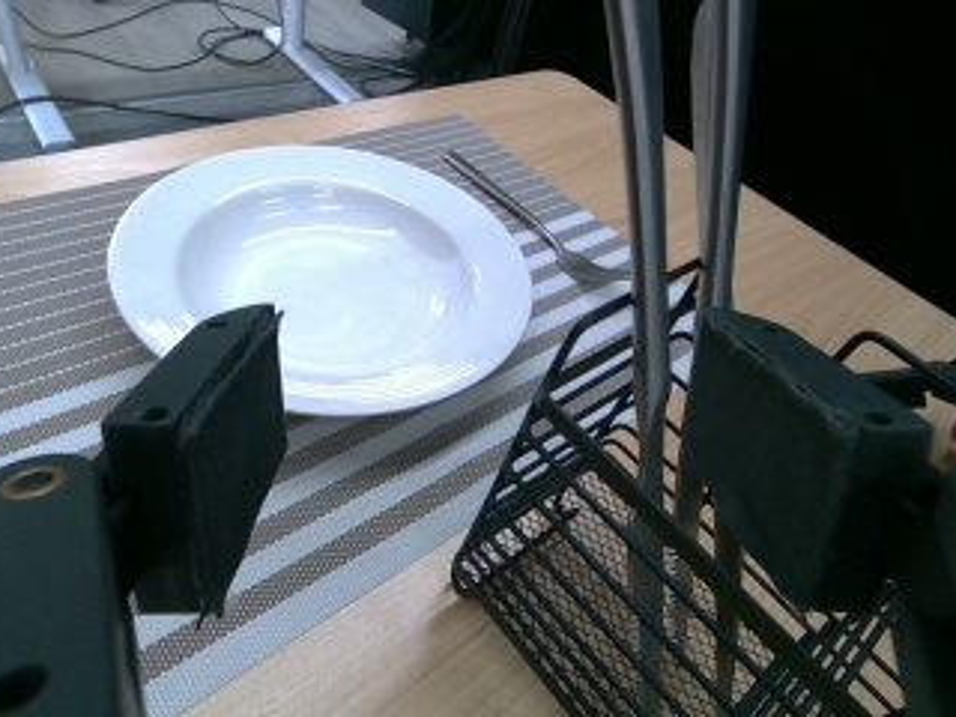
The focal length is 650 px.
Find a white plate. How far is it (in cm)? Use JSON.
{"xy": [327, 231], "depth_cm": 38.5}
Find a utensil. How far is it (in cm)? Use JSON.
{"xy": [578, 267], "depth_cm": 42.1}
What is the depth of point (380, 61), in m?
2.061
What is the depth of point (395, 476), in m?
0.290
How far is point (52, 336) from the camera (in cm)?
30.8
